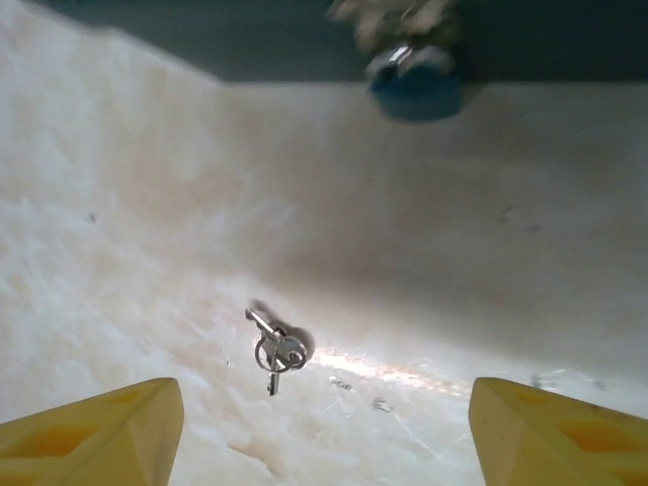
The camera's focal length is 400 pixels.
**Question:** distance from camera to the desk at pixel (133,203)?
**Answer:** 0.175 metres.

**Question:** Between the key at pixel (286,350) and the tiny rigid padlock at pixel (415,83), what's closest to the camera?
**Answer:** The tiny rigid padlock.

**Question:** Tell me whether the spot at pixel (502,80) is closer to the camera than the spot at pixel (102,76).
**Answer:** Yes.

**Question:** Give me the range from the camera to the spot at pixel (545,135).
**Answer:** 0.120 metres.

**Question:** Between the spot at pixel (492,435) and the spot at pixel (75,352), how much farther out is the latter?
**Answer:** 0.115 metres.

